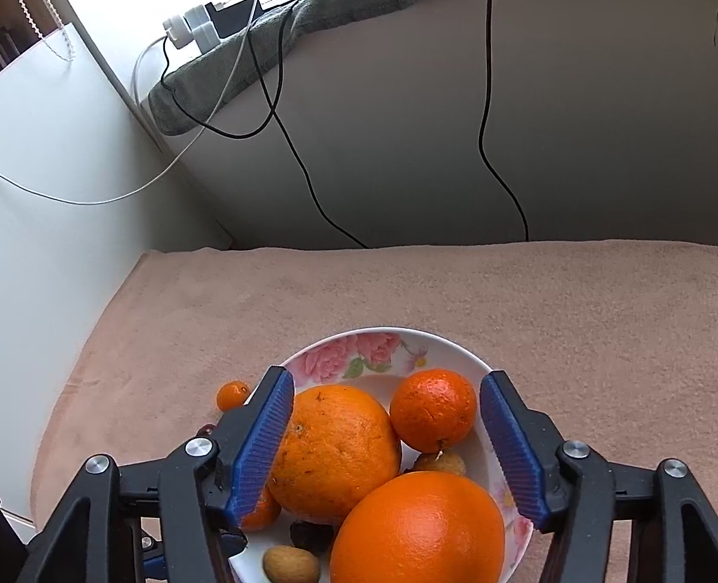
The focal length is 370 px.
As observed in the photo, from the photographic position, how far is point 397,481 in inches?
4.98

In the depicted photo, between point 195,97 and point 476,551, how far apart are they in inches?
20.04

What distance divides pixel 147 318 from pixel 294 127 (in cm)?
28.3

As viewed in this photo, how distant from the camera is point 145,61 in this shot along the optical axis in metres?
0.424

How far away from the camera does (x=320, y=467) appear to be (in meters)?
0.141

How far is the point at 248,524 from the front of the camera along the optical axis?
15.6 cm

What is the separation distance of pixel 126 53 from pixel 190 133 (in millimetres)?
201

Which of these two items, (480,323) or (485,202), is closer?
(480,323)

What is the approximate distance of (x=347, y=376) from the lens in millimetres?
215

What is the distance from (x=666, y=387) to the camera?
0.141 m

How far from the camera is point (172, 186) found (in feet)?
1.762

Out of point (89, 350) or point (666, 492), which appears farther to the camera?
point (89, 350)

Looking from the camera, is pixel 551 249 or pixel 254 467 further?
pixel 551 249

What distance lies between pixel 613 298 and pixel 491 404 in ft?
0.477

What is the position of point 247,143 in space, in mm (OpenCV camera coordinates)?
(-145, -187, 428)

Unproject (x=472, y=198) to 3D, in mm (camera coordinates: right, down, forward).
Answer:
(123, -102, 376)

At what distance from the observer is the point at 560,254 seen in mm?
220

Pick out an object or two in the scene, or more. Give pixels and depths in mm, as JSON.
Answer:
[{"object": "plate", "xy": [444, 343], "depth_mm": 185}]
